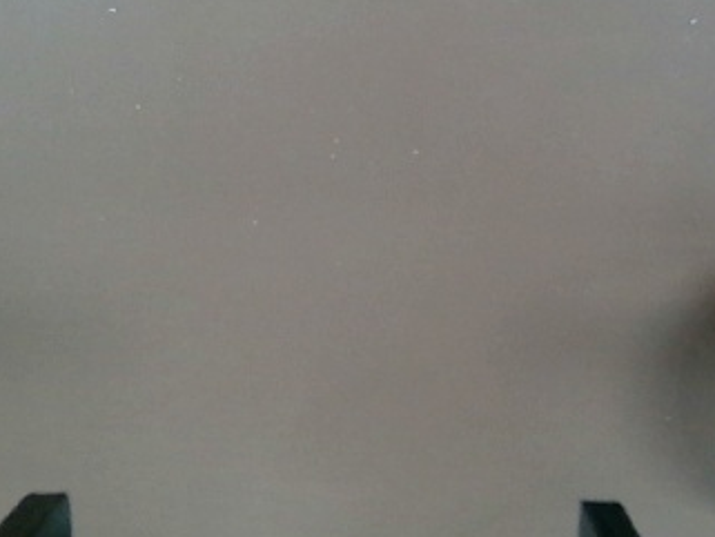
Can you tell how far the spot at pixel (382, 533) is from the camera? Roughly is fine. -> Around 25 in.
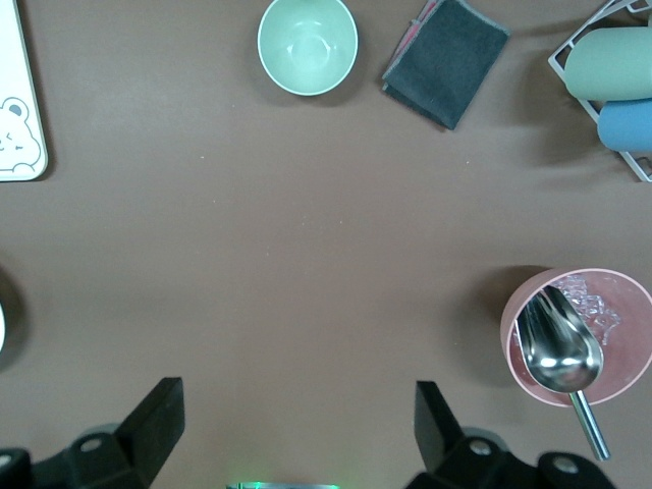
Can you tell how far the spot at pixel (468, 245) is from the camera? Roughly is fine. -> Around 23 in.
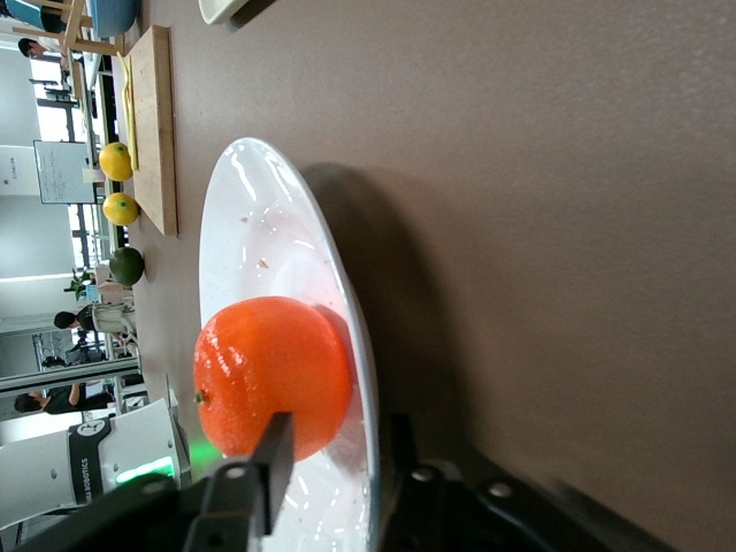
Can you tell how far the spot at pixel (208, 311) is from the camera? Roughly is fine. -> Around 12 in.
